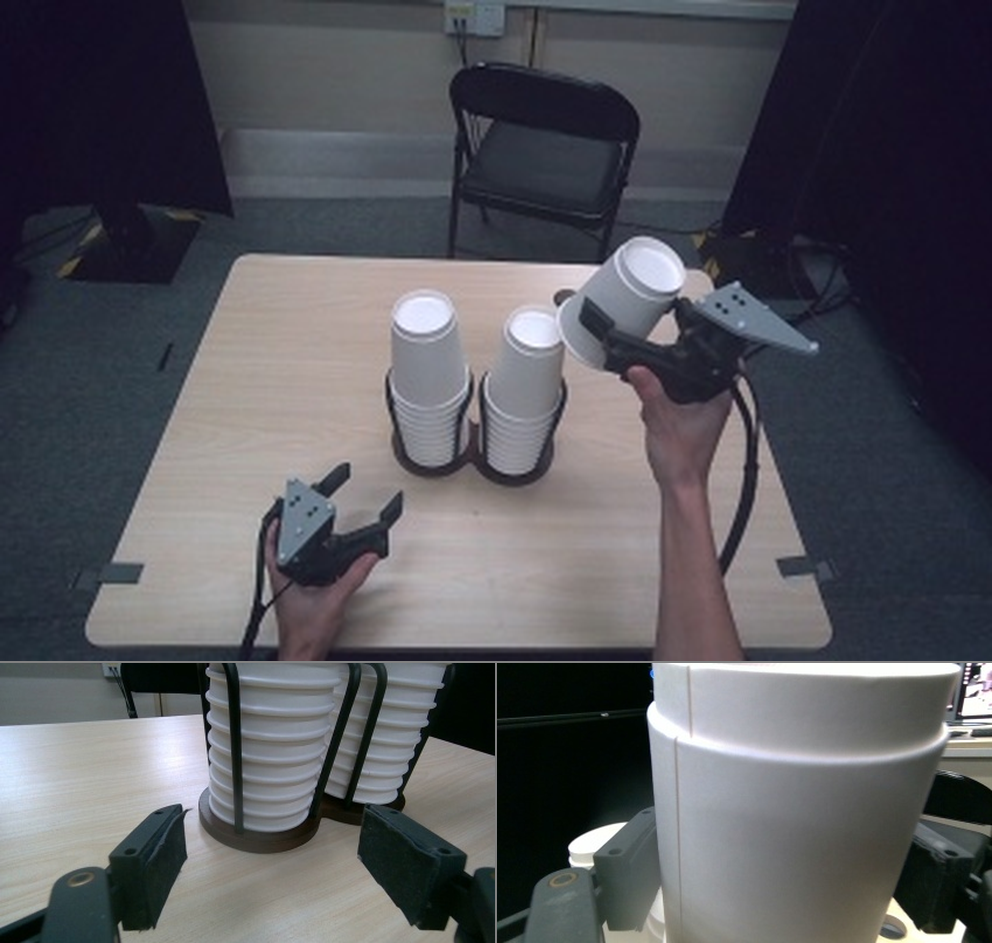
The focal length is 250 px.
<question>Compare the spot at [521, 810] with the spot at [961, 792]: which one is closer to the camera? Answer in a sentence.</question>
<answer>Weighing the spot at [521, 810] against the spot at [961, 792] for camera distance, the nearer is the spot at [961, 792].</answer>
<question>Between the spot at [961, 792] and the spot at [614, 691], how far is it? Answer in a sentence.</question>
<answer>As the crow flies, the spot at [614, 691] to the spot at [961, 792] is 152.1 cm.</answer>
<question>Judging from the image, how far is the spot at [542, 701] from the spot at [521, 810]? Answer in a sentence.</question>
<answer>The actual distance between the spot at [542, 701] and the spot at [521, 810] is close to 47.5 cm.</answer>
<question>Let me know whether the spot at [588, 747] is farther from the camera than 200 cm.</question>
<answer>Nope</answer>
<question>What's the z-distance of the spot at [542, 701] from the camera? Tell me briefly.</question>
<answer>The scene depth at the spot at [542, 701] is 107.2 cm.</answer>
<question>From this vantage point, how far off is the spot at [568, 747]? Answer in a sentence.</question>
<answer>From the lens, the spot at [568, 747] is about 117.1 cm away.</answer>
